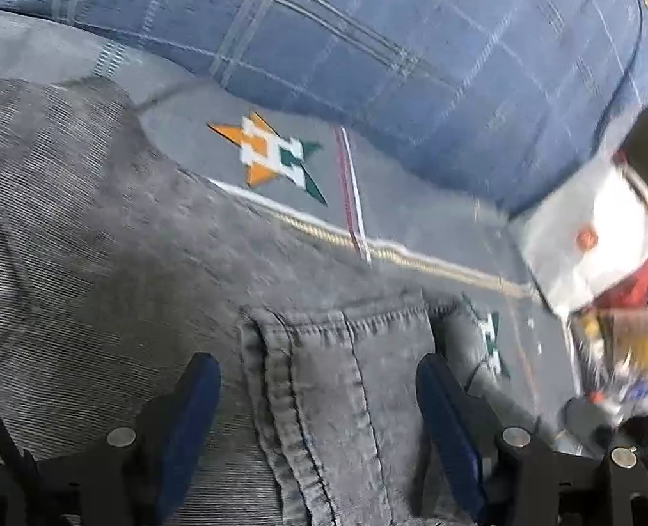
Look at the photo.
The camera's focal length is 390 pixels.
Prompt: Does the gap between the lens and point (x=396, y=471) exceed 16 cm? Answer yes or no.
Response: Yes.

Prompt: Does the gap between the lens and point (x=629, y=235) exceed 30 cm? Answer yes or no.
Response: Yes.

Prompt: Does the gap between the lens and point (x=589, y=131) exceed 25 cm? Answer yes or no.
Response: Yes.

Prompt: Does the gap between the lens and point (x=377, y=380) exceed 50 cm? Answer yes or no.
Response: No.

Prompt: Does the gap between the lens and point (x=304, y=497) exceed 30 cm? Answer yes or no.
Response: No.

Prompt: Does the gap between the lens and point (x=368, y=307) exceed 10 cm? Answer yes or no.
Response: Yes.

